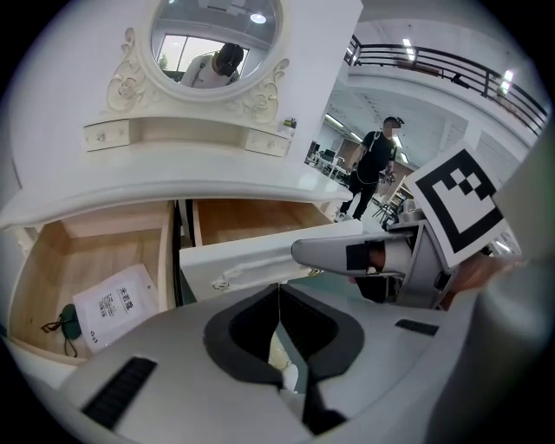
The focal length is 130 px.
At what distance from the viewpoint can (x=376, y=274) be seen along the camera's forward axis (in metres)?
0.082

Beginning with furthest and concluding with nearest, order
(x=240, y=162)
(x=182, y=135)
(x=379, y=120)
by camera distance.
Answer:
(x=379, y=120) > (x=182, y=135) > (x=240, y=162)

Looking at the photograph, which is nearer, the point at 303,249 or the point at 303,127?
the point at 303,249

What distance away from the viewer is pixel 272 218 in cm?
38.8

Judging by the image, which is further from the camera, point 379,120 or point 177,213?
point 379,120

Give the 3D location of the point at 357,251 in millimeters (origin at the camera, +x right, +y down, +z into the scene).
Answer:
(61, 23, 91)

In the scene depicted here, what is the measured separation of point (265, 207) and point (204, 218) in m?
0.190

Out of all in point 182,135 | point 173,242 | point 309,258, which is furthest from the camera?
point 182,135

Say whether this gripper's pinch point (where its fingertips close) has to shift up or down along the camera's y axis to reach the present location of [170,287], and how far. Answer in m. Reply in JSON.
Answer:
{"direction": "down", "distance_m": 0.022}

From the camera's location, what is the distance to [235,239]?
280mm

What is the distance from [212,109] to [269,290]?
0.581 meters

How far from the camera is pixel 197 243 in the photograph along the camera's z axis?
157mm

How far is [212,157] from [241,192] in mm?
154

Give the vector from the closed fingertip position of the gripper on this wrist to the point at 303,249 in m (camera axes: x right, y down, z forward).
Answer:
(0.016, -0.026, 0.016)

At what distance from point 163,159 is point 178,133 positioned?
0.271 m

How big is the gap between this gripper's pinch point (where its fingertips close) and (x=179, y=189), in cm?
18.4

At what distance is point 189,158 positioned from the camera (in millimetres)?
232

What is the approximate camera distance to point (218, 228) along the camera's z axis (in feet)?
0.946

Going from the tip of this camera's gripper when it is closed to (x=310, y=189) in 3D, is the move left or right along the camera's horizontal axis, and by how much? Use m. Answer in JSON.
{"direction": "right", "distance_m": 0.064}

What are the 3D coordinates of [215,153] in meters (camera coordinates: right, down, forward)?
(-0.171, -0.185, 0.311)

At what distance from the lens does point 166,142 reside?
29.7 centimetres

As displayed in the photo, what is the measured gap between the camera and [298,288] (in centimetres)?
9.4

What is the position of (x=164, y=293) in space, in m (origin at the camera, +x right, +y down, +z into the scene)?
(-0.116, 0.073, 0.097)

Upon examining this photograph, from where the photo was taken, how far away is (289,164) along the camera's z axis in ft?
1.462

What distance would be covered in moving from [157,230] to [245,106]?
521 mm

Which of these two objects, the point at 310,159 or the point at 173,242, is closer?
the point at 173,242

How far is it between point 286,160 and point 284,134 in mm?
101
